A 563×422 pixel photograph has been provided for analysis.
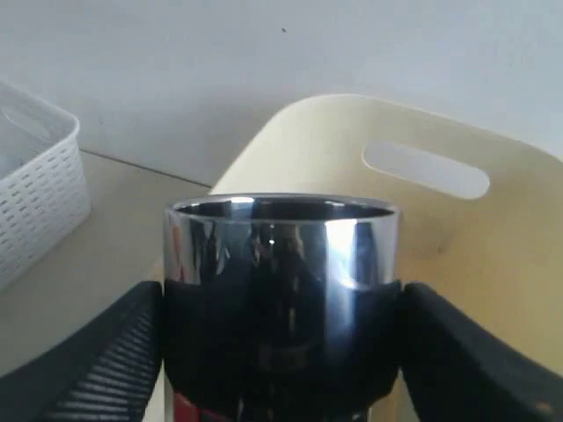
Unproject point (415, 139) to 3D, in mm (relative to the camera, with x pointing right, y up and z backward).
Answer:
(80, 32, -258)

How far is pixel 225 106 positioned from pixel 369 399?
25.3 cm

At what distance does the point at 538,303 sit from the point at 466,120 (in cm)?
11.0

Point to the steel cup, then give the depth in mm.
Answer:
(282, 254), 86 mm

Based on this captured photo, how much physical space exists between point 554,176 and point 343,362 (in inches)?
7.73

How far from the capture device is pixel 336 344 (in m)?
0.090

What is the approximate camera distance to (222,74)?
29.8 cm

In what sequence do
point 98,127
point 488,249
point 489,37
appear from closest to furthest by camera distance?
point 489,37, point 488,249, point 98,127

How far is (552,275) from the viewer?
0.750 ft

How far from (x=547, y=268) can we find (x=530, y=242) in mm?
20

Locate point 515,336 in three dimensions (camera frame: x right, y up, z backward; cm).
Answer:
(13.2, -8.0, -24.5)

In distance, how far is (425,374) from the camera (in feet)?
0.331

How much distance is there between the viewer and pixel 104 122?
370mm

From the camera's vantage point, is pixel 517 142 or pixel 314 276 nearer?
pixel 314 276

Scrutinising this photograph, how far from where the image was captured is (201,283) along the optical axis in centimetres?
9.2

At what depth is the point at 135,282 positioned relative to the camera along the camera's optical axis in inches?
12.73

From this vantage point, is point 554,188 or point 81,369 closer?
point 81,369

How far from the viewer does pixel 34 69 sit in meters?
0.348
